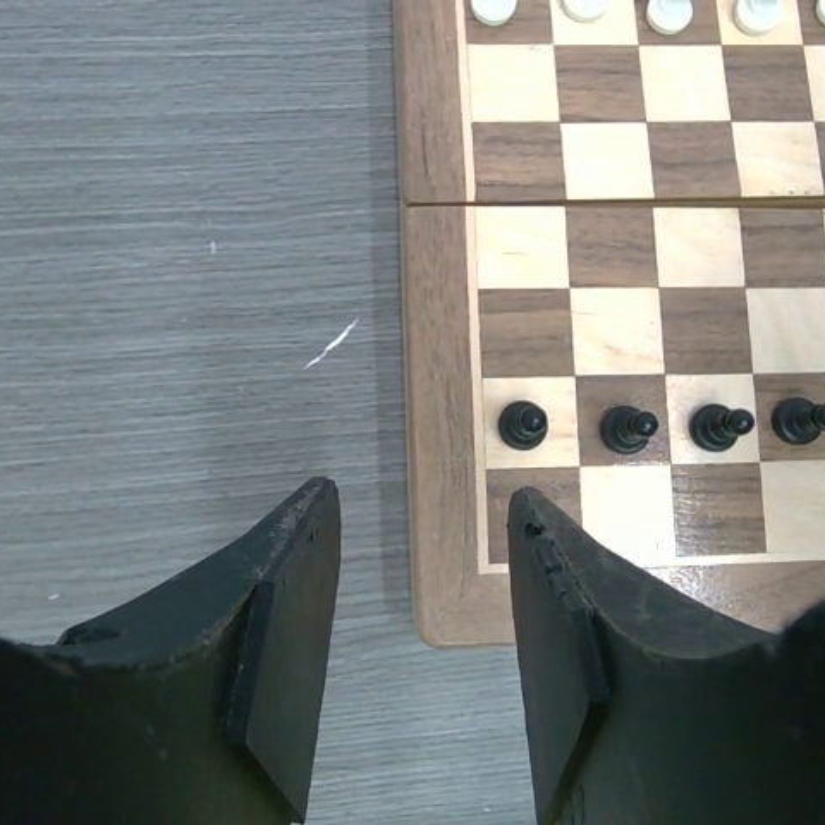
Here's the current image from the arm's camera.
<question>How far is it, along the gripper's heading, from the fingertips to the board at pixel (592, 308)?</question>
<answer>Roughly 10.4 cm</answer>
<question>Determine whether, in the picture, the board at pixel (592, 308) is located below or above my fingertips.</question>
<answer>Above</answer>
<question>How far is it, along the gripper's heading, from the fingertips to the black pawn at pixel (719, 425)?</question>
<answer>Roughly 6.7 cm</answer>
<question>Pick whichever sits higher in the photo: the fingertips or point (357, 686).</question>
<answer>The fingertips</answer>
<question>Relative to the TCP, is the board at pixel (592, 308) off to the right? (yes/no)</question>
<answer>Yes</answer>
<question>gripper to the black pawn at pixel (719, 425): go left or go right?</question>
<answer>Right</answer>
